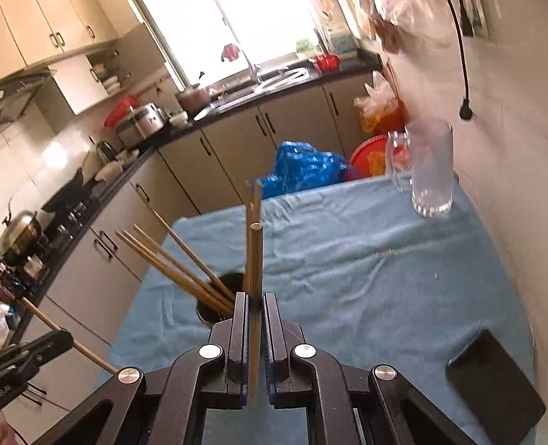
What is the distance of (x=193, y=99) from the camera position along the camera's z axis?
160.6 centimetres

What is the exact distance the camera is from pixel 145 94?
1744 millimetres

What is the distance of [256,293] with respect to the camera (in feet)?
0.395

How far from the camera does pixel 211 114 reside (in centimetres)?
139.6

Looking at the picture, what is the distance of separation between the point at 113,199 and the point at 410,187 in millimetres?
1274

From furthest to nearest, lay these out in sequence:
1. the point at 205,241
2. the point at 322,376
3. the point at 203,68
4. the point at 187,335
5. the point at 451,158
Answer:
the point at 203,68
the point at 205,241
the point at 187,335
the point at 451,158
the point at 322,376

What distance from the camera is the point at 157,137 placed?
1.541 meters

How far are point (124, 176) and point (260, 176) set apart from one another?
2.683ft

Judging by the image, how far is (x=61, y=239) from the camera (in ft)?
2.958

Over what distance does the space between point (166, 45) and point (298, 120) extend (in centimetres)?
128.4

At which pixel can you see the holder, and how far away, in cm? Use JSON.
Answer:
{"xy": [209, 310], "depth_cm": 30.5}

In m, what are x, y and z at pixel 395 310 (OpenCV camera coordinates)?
(0.164, 0.115, 0.306)

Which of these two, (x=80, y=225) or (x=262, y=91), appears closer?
(x=80, y=225)

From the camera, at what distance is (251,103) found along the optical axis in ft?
4.246

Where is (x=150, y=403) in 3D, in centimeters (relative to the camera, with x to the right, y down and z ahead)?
(-3.7, 5.6, 5.9)

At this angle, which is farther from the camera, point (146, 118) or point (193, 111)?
point (193, 111)

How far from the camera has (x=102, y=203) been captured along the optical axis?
106.4cm

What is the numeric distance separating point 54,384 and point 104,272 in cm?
58.3
